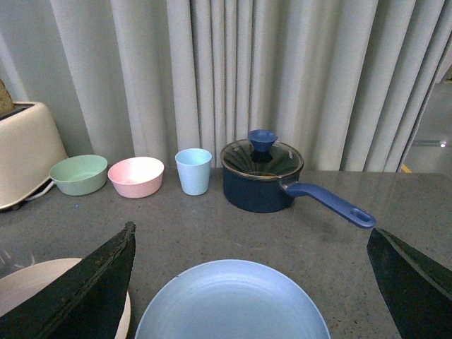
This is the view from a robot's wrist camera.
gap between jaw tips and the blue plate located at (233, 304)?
The gap is 322 millimetres.

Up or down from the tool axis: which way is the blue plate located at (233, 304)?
Go down.

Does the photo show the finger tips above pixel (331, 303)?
Yes.

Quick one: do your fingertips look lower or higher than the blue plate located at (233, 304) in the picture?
The fingertips are higher in the picture.

